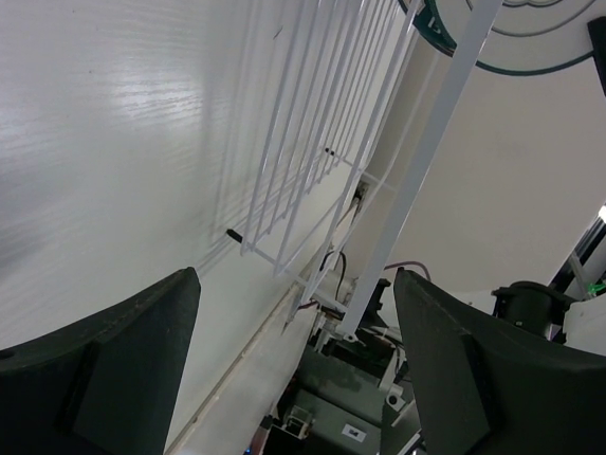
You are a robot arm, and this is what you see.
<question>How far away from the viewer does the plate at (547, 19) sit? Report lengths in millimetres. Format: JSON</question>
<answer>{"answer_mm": 349}</answer>
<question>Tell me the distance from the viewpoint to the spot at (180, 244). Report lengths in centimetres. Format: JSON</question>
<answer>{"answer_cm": 25}</answer>
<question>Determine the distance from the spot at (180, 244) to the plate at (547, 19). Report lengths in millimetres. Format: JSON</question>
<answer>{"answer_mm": 356}</answer>
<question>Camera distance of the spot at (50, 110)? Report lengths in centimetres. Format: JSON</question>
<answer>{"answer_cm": 13}</answer>
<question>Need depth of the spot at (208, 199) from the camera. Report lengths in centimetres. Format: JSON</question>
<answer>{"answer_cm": 26}</answer>
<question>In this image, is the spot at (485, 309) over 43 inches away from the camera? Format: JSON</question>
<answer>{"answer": false}</answer>
